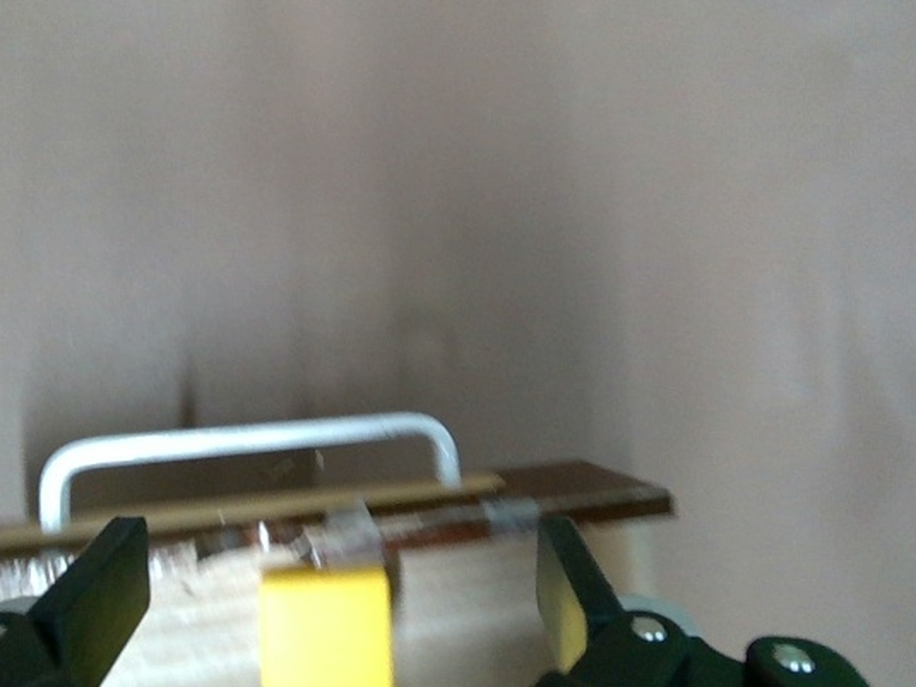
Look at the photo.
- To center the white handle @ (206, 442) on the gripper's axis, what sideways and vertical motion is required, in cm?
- Aligning the claw with the white handle @ (206, 442) in the gripper frame takes 7.8 cm to the left and 3.0 cm down.
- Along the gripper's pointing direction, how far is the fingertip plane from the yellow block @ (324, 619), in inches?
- I'd say 3.4 in.
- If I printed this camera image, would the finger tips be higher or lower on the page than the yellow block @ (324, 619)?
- In the camera image, the finger tips appear higher than the yellow block @ (324, 619).
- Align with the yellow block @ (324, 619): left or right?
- Pretty sure it's left.
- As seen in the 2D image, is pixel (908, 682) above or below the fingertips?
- Pixel (908, 682) appears below the fingertips in the 2D image.
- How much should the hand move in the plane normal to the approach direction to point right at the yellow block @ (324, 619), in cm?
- You'd move 1.3 cm to the left and 7.6 cm down.
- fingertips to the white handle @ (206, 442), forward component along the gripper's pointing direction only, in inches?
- Roughly 6.3 in ahead of the tips.
